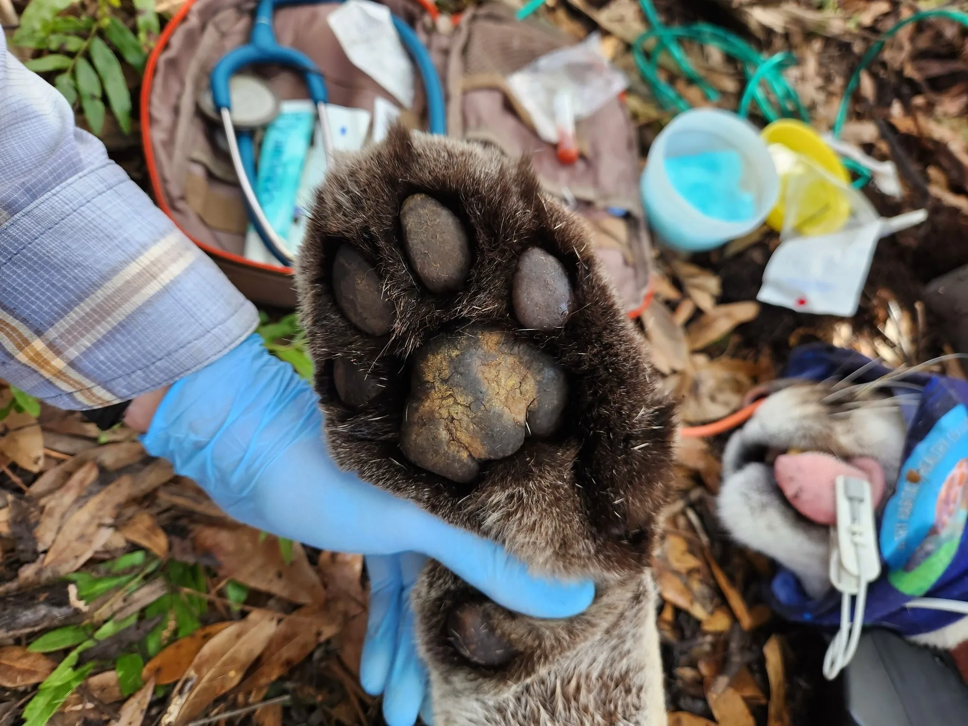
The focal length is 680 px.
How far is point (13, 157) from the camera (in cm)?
21.5
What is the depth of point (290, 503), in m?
0.27
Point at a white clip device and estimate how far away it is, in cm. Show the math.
Pixel: (851, 567)
Edge pixels: (832, 679), (857, 478)
Size in the image = sqrt((857 - 832)^2 + (679 - 478)^2) = 203 px
Physical size: about 9.5 cm
Depth = focal length * physical size / size in the image = 680 * 9.5 / 203 = 31.8 cm
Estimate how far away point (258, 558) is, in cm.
33.3
